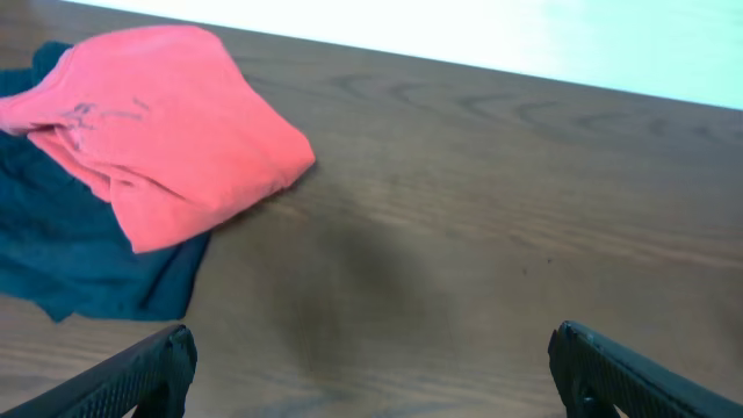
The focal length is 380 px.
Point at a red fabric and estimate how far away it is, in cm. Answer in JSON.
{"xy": [145, 114], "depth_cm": 34.5}
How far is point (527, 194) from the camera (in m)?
0.504
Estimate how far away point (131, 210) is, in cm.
30.9
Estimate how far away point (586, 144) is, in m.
0.576
